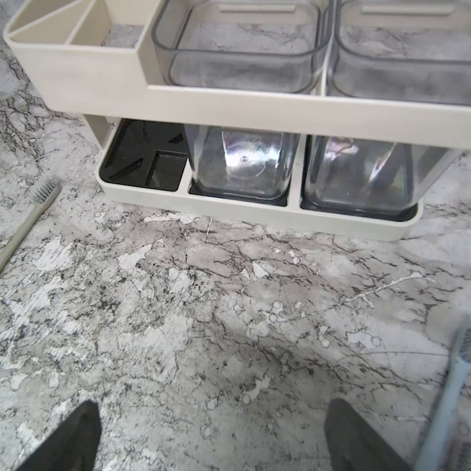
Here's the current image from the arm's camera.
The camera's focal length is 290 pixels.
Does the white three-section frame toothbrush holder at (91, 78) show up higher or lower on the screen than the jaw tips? higher
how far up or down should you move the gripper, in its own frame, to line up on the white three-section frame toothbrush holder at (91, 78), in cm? 9.5 centimeters up
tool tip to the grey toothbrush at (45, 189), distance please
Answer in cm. 21.9 centimeters
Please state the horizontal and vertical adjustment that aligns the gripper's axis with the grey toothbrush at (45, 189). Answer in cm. 13.7 centimeters to the left, 2.6 centimeters up
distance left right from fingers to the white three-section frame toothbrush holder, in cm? 5.8 centimeters to the left
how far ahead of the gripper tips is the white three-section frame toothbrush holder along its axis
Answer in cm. 9.4 centimeters
